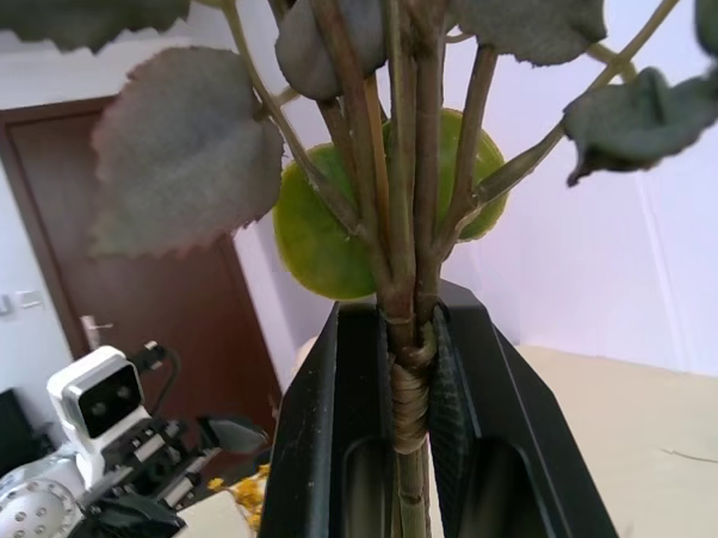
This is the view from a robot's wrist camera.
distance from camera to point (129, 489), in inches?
11.3 inches or so.
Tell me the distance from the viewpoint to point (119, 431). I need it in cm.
The camera is 30.3 centimeters from point (119, 431).
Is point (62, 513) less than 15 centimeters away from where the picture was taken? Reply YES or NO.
NO
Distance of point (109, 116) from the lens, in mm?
That's 71 millimeters.
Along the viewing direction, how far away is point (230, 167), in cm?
Estimated at 7.3 centimeters.
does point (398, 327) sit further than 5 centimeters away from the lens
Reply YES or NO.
YES
